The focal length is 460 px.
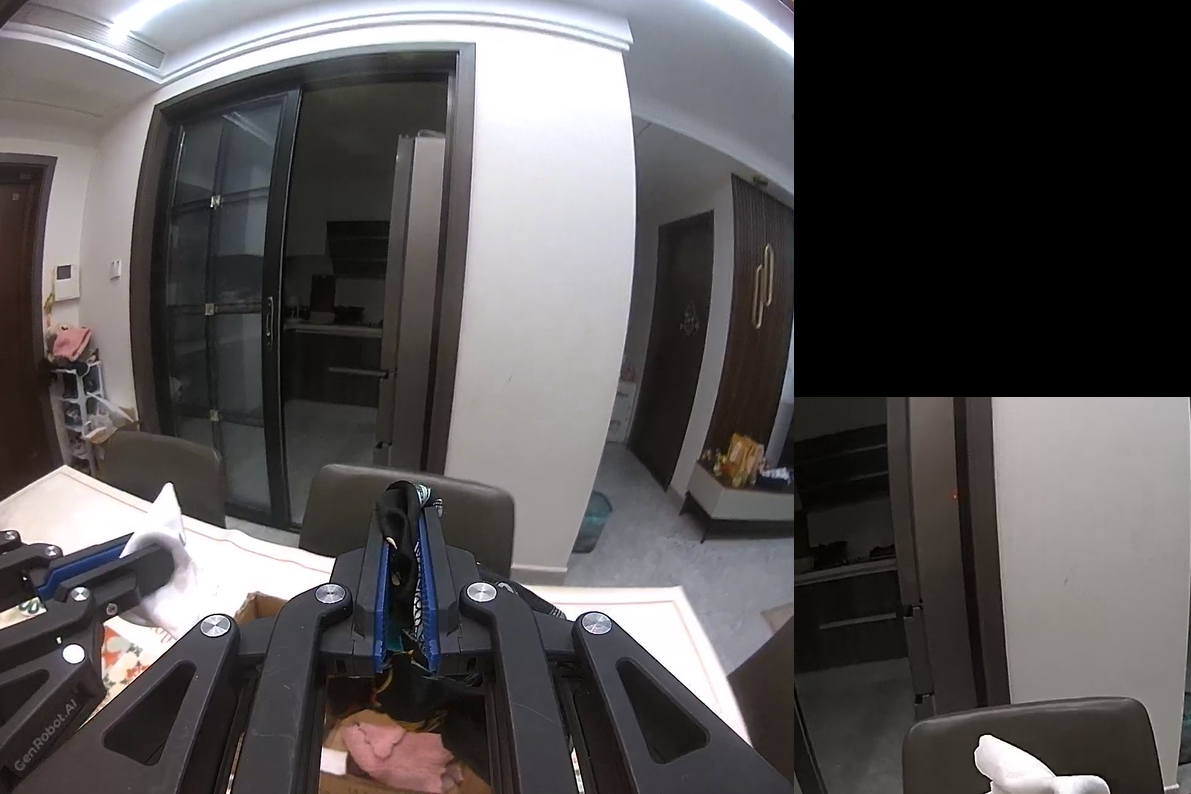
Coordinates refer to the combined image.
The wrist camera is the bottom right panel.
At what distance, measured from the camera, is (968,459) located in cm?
124.7

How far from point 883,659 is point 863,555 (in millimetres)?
813

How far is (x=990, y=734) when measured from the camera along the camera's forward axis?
620 mm

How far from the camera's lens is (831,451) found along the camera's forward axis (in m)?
3.179

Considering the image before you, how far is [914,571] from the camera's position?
1.539 meters

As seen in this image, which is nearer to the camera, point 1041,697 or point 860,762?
point 1041,697

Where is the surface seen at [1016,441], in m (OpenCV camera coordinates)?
(0.055, -0.435, 1.237)

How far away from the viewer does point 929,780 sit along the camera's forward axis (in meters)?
0.595

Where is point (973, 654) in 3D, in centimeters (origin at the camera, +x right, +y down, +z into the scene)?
(-5.9, 18.4, 143.8)

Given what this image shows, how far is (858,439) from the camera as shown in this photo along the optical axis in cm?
317.9

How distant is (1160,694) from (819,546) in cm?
290.8

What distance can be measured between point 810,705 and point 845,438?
1.890 m

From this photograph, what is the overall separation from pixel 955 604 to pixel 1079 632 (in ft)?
1.332

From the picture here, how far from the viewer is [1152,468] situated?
1.268 metres

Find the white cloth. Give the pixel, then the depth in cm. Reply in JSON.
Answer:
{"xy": [1041, 791], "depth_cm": 11.1}

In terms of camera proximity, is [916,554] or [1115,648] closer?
[1115,648]

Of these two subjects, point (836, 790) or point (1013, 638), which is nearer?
point (1013, 638)

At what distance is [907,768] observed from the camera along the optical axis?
23.59 inches
